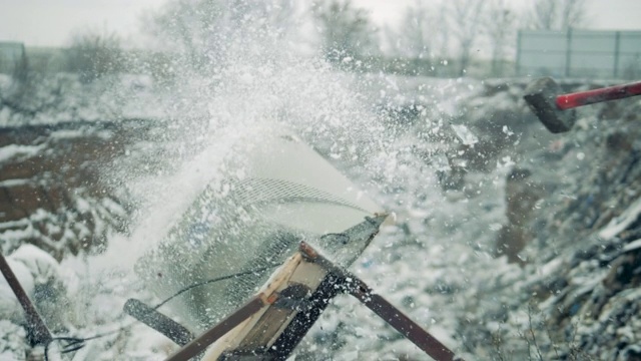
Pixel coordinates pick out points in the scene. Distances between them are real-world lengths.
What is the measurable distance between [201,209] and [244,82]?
13.7 feet

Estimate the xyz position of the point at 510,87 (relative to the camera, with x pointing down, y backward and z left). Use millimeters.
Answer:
(-2096, -11891, -4294)

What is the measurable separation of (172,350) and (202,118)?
688 cm

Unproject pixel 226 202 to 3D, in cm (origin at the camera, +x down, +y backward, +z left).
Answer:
(13, -328, 58)

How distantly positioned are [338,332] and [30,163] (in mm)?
8358

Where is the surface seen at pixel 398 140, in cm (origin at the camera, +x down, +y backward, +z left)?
(-84, -1123, -166)

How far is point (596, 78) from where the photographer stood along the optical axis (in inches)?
484

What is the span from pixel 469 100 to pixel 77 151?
8970mm

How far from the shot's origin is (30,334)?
4652 mm

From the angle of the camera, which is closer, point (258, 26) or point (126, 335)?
point (126, 335)

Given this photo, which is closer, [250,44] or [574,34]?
[250,44]

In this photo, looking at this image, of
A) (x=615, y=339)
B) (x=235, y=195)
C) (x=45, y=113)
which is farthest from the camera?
(x=45, y=113)

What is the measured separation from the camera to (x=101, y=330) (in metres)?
5.93

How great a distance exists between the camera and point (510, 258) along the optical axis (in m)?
7.62

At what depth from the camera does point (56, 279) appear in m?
6.49

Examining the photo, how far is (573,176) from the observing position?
8.90 meters

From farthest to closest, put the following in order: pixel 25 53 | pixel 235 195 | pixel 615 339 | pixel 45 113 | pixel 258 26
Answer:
pixel 25 53, pixel 45 113, pixel 258 26, pixel 615 339, pixel 235 195

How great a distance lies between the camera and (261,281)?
3213 millimetres

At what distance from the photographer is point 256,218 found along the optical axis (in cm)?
320

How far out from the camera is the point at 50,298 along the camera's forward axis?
6145 mm

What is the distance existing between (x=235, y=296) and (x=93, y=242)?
6914mm

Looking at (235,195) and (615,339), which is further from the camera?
(615,339)

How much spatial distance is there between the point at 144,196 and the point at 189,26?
5609 millimetres
